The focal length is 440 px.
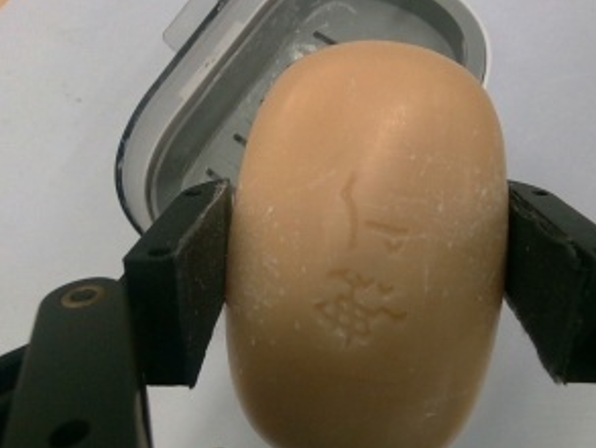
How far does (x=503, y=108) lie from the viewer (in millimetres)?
186

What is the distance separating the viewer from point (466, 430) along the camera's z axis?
0.18 m

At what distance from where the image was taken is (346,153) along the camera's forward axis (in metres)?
0.08

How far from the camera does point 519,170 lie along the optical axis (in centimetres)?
18.3

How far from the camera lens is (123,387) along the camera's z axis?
56 millimetres

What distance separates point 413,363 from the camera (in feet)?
0.26

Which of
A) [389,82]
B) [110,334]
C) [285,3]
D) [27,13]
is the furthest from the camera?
[27,13]

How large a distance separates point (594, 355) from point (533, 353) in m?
0.12

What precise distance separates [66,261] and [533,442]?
213 millimetres

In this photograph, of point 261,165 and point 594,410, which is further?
point 594,410

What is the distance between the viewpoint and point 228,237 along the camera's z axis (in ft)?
0.32

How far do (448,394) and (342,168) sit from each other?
0.159 ft

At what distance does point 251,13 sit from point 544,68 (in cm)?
12.8

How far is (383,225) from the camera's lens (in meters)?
0.08

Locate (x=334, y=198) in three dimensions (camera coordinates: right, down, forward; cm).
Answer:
(0.7, -0.5, 8.1)

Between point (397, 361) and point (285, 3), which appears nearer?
point (397, 361)

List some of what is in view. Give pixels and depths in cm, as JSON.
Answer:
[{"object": "open soap dish", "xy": [208, 108], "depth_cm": 16.4}]

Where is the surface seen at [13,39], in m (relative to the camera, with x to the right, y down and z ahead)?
(-0.126, -0.082, 0.206)
